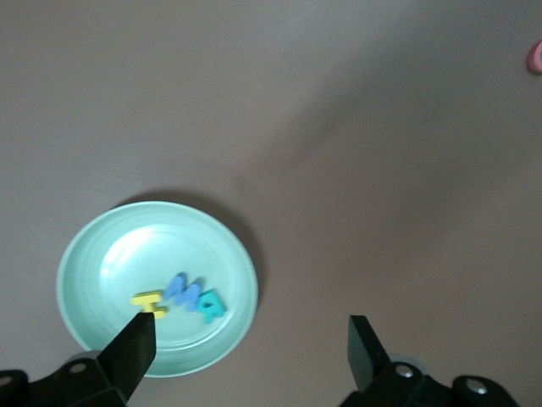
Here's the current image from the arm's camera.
**Question:** Which one is closer up, the spot at pixel [358, 353] or the spot at pixel [338, 353]?
**Answer:** The spot at pixel [358, 353]

**Question:** checking depth order, the spot at pixel [262, 144] or the spot at pixel [498, 327] nearer the camera?
**Answer:** The spot at pixel [262, 144]

**Question:** What distance separates the spot at pixel [189, 63] from the spot at pixel [338, 353]? Round it. Write numbers in words.
**Answer:** Thirty-seven centimetres

**Question:** Depth to the spot at pixel [5, 268], please. Round it. Write numbers in words.
**Answer:** Thirty-four centimetres

**Question:** Distance of the spot at pixel [189, 63] from the lens? Round it. Write numbers in words.
**Answer:** Thirty-one centimetres

**Question:** Please tell me the depth of the spot at pixel [61, 76] as seen from the camera. Round it. Write numbers in words.
**Answer:** Thirty-one centimetres

**Question:** How far is it from the spot at pixel [498, 327] over to the spot at pixel [61, 76]? Round it. Write numbers in words.
**Answer:** Fifty-seven centimetres

**Question:** need distance the spot at pixel [5, 268] to the spot at pixel [358, 353]
Round it. Write numbers in words.
**Answer:** Thirty-eight centimetres

